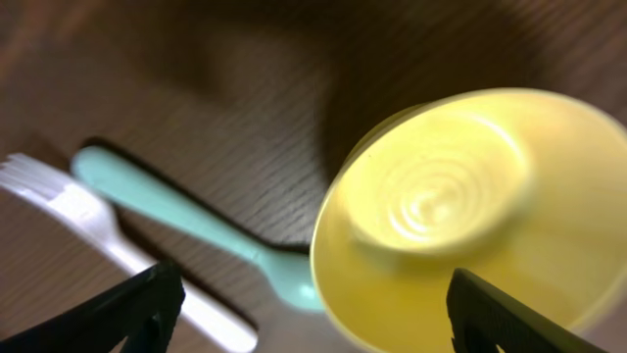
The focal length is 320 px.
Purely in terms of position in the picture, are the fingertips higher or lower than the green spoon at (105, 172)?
lower
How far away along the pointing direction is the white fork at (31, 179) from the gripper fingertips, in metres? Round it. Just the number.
0.07
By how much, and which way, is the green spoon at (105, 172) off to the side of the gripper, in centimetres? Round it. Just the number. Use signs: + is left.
+10
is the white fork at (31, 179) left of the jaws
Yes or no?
yes
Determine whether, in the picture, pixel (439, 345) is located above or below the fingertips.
below
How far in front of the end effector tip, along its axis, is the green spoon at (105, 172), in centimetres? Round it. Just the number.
7
